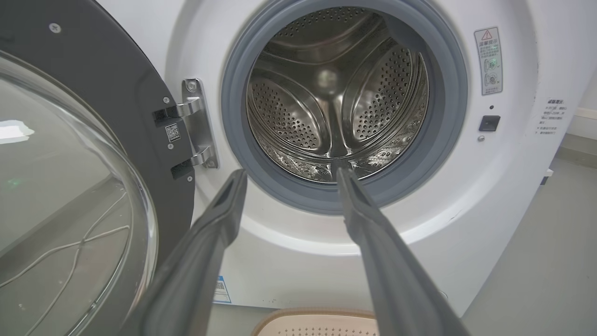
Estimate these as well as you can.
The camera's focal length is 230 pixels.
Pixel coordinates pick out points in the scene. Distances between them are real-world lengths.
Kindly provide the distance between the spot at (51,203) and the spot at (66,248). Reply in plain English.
The spot at (66,248) lies at a distance from the spot at (51,203) of about 2.1 inches.
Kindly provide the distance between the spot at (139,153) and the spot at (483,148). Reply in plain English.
The spot at (483,148) lies at a distance from the spot at (139,153) of about 17.9 inches.
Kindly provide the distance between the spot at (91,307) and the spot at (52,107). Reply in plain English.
The spot at (52,107) lies at a distance from the spot at (91,307) of about 8.6 inches.
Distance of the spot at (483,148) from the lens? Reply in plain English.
The z-distance from the camera to the spot at (483,148) is 12.9 inches.
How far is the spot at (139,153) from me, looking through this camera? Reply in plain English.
Relative to the camera, the spot at (139,153) sits at a depth of 10.2 inches.
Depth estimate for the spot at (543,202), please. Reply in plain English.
Seen from the camera, the spot at (543,202) lies at a depth of 33.7 inches.
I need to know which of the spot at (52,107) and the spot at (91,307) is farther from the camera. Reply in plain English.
Of the spot at (52,107) and the spot at (91,307), the more distant from the viewpoint is the spot at (91,307).
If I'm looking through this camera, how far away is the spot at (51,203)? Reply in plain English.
The depth of the spot at (51,203) is 8.3 inches.
